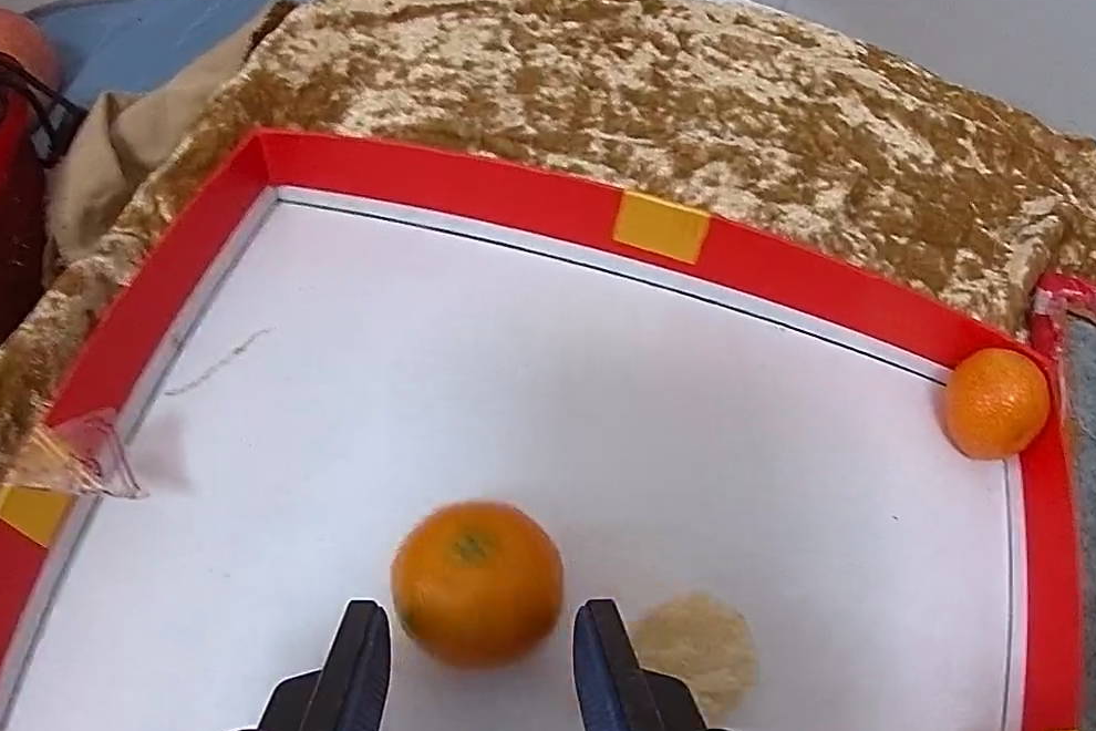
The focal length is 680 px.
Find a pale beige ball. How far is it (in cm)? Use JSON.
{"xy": [709, 655], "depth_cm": 12.9}
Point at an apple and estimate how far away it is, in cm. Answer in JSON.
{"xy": [11, 34], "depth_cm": 21.1}
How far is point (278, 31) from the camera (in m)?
0.213
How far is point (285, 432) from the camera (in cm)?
16.7
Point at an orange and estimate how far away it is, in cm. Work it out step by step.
Position in the image: (478, 583)
Edges: (390, 584), (564, 584)
Size in the image = 564 - 390 = 174 px
True size: about 3.3 cm
Distance = focal length * true size / size in the image = 680 * 3.3 / 174 = 12.9 cm
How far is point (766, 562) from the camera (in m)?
0.155
